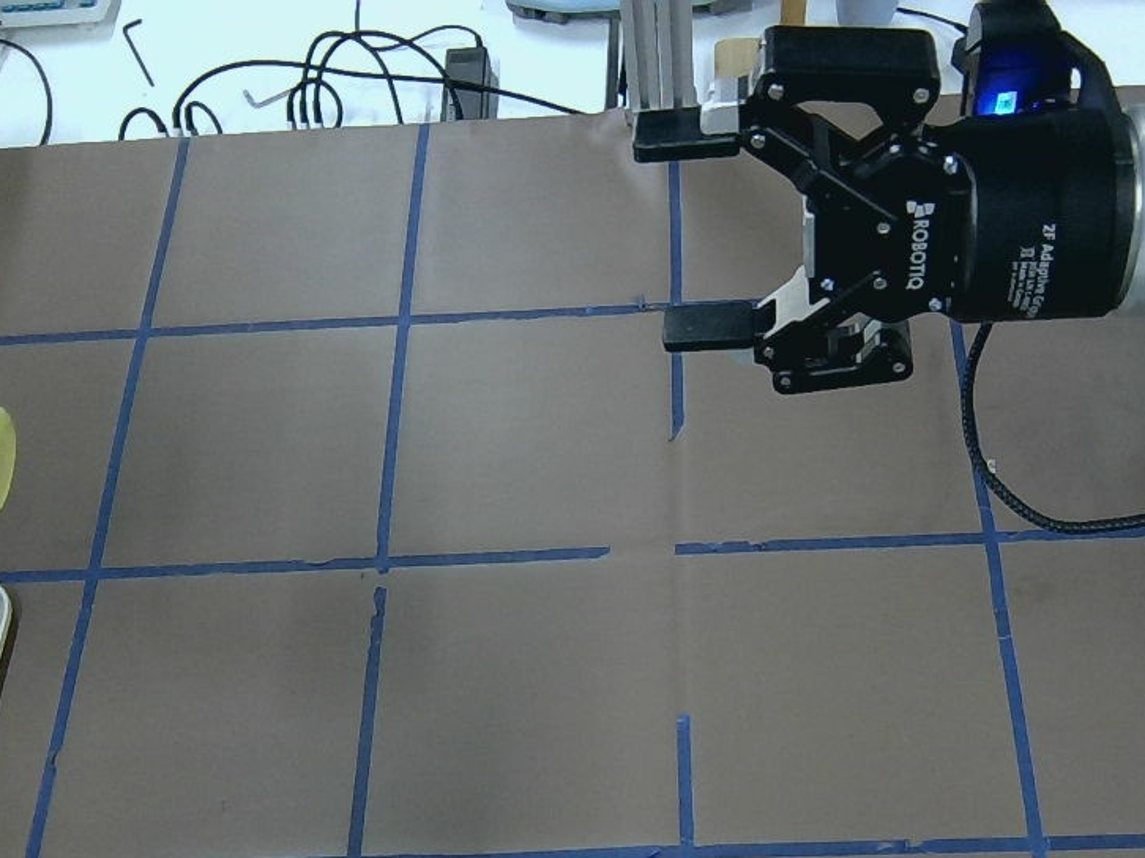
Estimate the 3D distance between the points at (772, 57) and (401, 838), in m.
0.612
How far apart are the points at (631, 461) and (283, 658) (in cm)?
32.1
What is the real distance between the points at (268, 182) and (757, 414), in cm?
54.7
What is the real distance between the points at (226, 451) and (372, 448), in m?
0.128
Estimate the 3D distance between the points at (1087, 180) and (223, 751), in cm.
71.3
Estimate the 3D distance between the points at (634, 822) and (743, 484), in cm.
28.7
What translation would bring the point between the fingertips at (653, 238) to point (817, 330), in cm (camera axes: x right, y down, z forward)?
6.6, 3.4, 1.0
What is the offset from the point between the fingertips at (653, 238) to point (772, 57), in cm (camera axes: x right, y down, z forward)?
3.9, -3.9, -6.8
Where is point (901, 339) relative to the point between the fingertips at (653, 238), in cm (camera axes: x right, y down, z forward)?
10.3, 3.4, 2.8
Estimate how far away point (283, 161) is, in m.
1.085
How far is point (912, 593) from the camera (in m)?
0.862
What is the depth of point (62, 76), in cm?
126.8
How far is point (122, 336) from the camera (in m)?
1.002
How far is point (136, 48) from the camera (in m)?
1.271
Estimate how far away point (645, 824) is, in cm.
79.6
